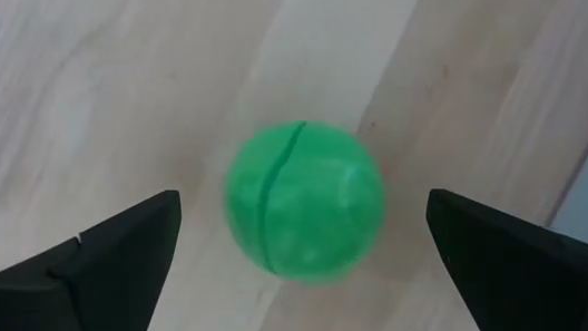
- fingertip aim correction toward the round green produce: 0 cm left; 1 cm up
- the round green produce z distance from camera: 9 cm
